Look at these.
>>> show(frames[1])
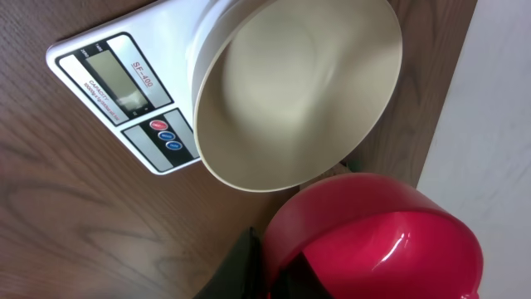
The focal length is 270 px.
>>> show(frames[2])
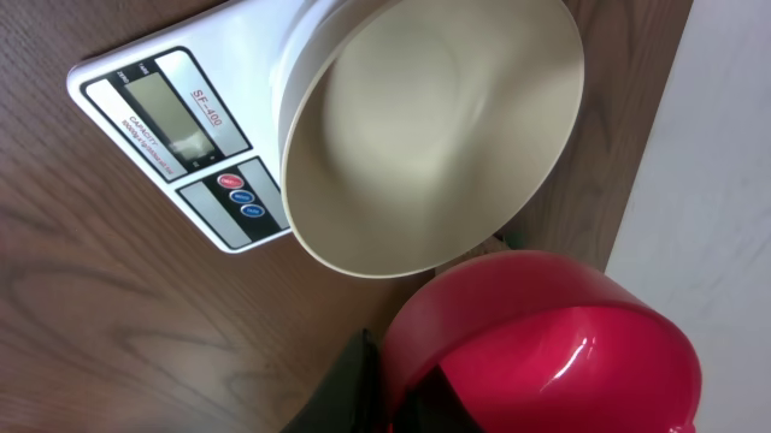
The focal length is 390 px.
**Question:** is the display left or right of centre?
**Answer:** left

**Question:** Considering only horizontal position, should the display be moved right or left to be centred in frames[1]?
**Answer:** right

